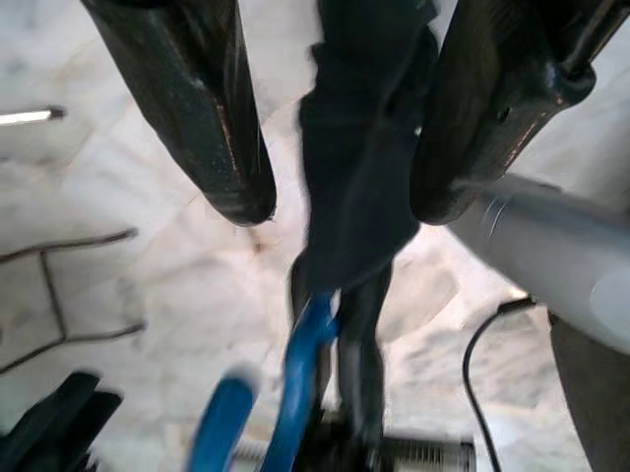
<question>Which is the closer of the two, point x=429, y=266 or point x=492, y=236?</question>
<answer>Measured from the camera, the closer of point x=429, y=266 and point x=492, y=236 is point x=492, y=236.</answer>
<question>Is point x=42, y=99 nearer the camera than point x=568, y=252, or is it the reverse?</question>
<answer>Between point x=568, y=252 and point x=42, y=99, the nearer to the camera turns out to be point x=568, y=252.</answer>
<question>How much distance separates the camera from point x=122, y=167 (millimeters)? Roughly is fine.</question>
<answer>Seen from the camera, point x=122, y=167 lies at a depth of 877 mm.</answer>
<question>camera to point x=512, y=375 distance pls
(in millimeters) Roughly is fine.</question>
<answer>Relative to the camera, point x=512, y=375 sits at a depth of 929 mm.</answer>
